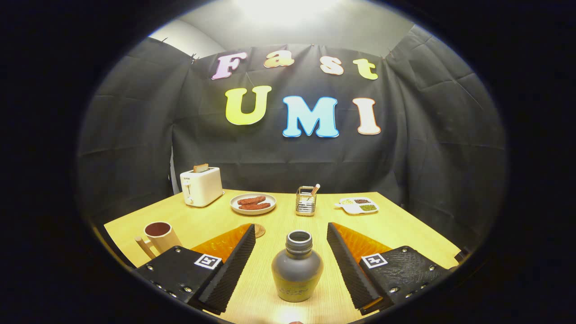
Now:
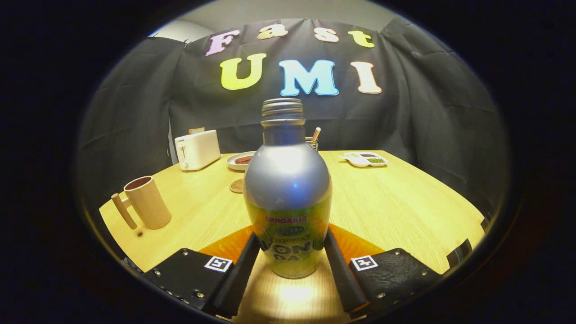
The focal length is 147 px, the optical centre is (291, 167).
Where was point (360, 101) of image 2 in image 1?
[359, 143]
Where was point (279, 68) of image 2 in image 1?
[283, 105]
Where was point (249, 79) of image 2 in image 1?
[254, 115]
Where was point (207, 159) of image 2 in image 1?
[211, 198]
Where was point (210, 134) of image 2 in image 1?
[214, 173]
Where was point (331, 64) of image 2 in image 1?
[334, 102]
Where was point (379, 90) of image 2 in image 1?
[378, 130]
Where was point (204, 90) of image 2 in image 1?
[208, 120]
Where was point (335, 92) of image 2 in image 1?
[336, 133]
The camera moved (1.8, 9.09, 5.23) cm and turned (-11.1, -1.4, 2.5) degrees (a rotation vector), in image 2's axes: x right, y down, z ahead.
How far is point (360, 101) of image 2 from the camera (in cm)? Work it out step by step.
Match in image 1: (359, 143)
Lens distortion: too large to triangulate
Depth by eye ≈ 66.4 cm
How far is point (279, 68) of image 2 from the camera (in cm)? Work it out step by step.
Match in image 1: (283, 105)
Lens distortion: too large to triangulate
Depth by eye ≈ 65.6 cm
